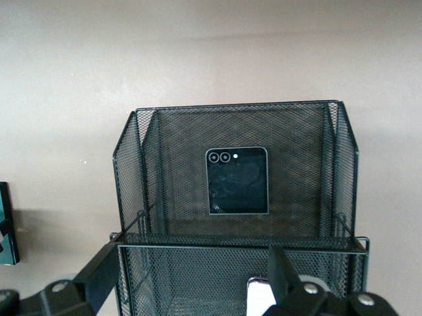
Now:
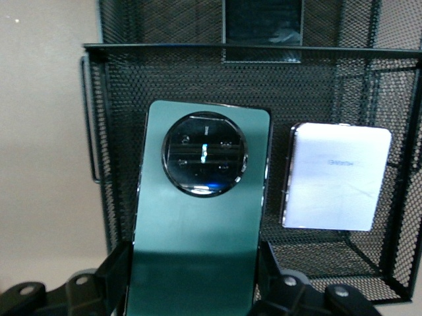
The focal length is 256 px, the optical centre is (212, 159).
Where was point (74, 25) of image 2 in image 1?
hidden
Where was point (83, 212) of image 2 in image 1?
hidden
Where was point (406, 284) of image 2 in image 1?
out of view
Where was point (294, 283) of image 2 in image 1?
on the gripper
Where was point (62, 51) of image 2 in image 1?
[111, 179]
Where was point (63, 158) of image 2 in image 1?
hidden
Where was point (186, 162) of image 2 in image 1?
out of view
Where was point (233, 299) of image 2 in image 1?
out of view
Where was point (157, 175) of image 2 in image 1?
out of view
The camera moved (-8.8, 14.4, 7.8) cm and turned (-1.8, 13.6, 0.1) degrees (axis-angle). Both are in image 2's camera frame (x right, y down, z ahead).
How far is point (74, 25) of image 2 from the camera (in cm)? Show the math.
Same point in image 1: hidden, so can't triangulate
Depth by eye ≈ 28.0 cm
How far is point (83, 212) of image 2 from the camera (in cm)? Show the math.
Same point in image 1: hidden, so can't triangulate
Depth by eye ≈ 32.7 cm
